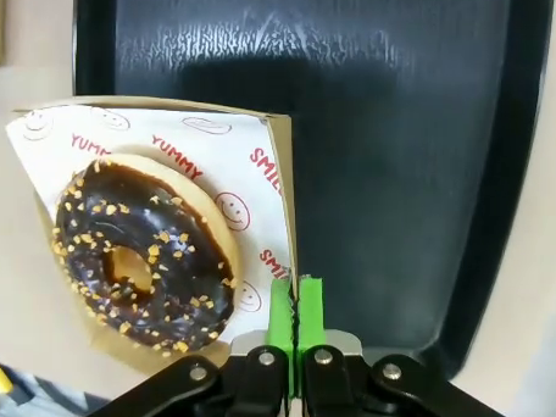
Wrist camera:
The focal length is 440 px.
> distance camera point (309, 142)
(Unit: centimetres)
27.7 cm
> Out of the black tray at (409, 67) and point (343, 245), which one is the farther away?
point (343, 245)
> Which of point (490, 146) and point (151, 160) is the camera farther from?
point (490, 146)
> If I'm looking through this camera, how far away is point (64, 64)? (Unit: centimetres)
27.9 cm
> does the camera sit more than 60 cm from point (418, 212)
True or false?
false
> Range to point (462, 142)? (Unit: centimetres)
26.5 cm
